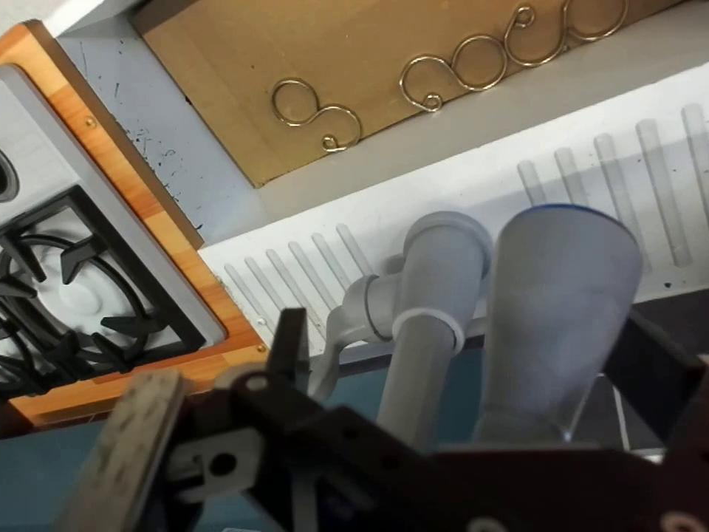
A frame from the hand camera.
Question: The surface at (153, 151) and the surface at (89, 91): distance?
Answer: Looks like 5.2 cm.

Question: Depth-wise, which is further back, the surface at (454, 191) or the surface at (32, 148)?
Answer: It would be the surface at (32, 148).

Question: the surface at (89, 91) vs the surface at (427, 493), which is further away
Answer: I think the surface at (89, 91).

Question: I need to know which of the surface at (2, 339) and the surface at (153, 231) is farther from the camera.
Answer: The surface at (2, 339) sits farther back.

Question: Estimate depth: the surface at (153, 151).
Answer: The surface at (153, 151) sits about 37.3 cm away.

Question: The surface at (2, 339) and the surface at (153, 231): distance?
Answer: My estimate is 18.8 cm.

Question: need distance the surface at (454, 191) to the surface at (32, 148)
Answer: ~26.3 cm

